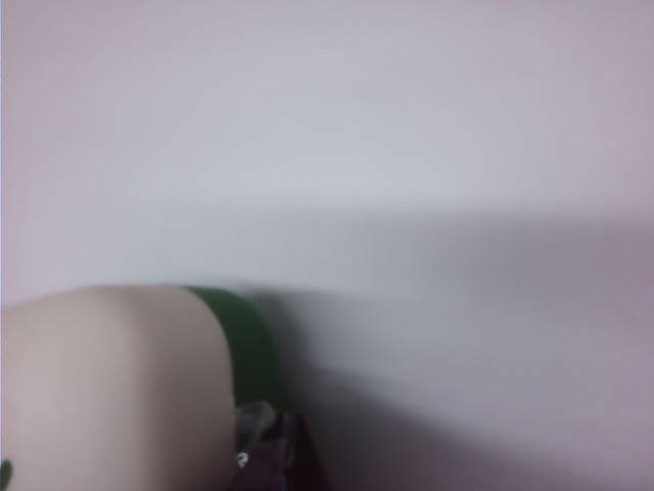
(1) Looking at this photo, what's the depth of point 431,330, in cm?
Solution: I'd estimate 12.5 cm.
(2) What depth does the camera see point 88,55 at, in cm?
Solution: Around 19.1 cm.
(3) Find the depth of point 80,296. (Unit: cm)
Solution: Around 9.6 cm.
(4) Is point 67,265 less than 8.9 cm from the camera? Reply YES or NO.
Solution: NO.
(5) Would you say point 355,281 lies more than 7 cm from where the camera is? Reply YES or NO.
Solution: YES.
